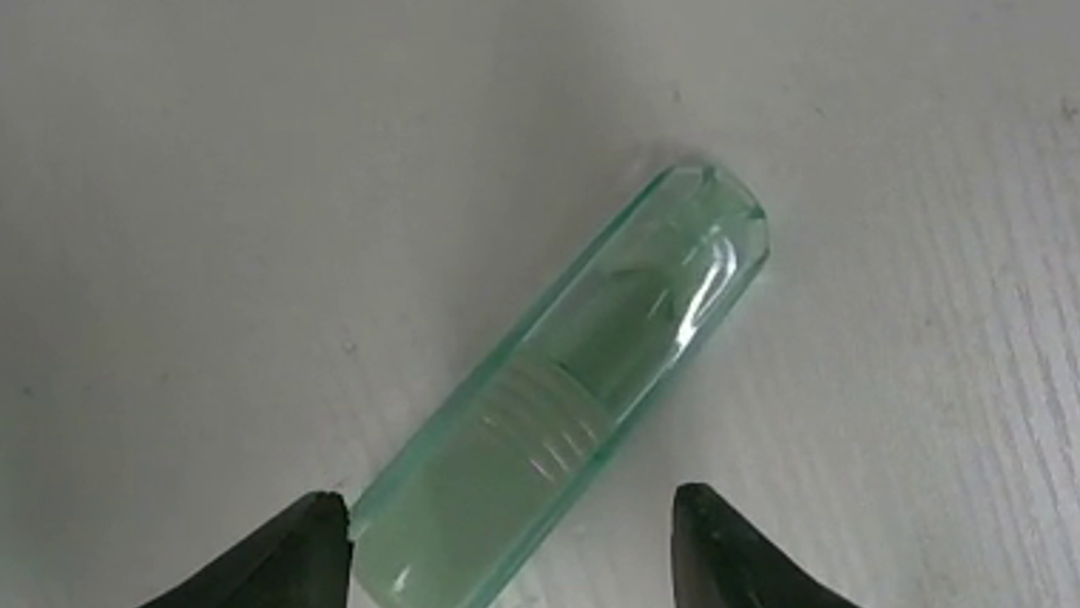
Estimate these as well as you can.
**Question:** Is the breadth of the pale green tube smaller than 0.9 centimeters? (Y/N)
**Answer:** N

